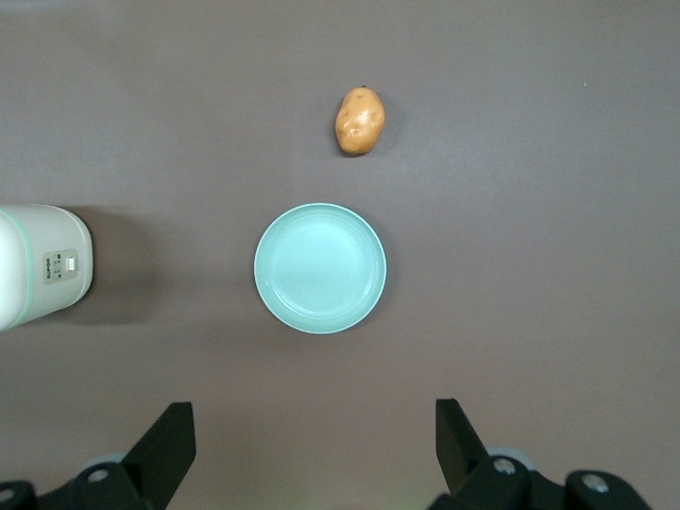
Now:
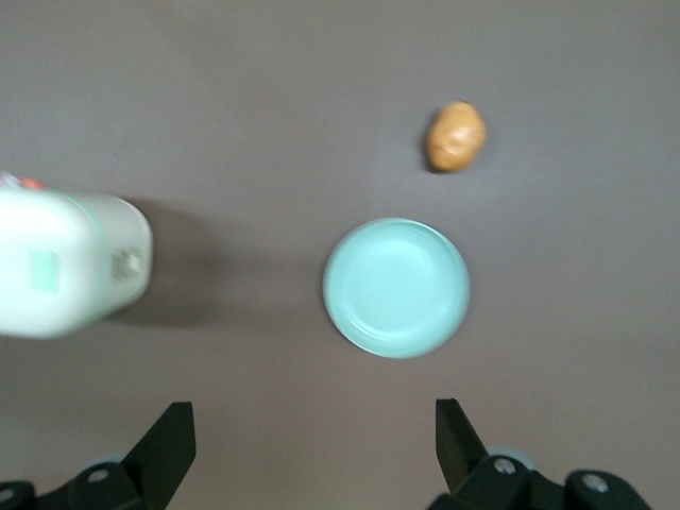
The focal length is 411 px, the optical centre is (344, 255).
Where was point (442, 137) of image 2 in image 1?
[346, 123]
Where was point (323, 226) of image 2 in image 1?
[249, 217]
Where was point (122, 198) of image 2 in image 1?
[61, 206]
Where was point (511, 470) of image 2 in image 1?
on the gripper
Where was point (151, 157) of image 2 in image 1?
[84, 167]
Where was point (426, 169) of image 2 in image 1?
[338, 154]
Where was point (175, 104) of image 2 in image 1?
[101, 115]
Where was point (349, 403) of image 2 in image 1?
[291, 382]
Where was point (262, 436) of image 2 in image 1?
[214, 419]
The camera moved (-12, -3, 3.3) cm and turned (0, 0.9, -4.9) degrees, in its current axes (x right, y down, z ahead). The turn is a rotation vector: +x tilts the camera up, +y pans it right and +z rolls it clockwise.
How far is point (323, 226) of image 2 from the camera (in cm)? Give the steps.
Match in image 1: (249, 217)
Lens distortion: small
With the camera's turn undone = (249, 217) rotated by (0, -0.9, 4.9) degrees = (246, 209)
Shift in x = 246 - 323 = -77 px
Pixels from centre = 246 - 344 = -98 px
Depth = (focal length * move right - pixels from centre * move ahead) / shift = (411 * (-12) - (-98) * 3.3) / (-77) = (-4932 - (-323.4)) / (-77) = -4608.6 / (-77) = 59.9 cm
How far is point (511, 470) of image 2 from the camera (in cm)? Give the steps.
Match in image 1: it moves with the camera, so can't triangulate
Estimated depth: about 9.2 cm
